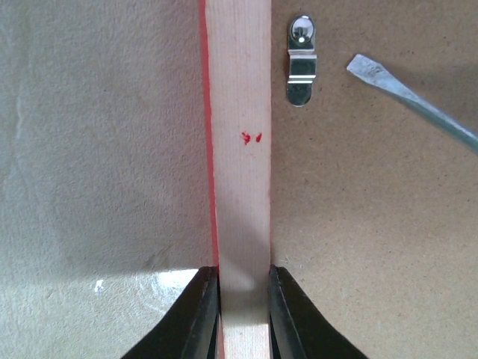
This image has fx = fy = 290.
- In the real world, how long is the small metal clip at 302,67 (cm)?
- The real-world length of the small metal clip at 302,67 comes to approximately 2.4 cm.
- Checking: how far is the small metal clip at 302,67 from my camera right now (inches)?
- The depth of the small metal clip at 302,67 is 3.2 in.
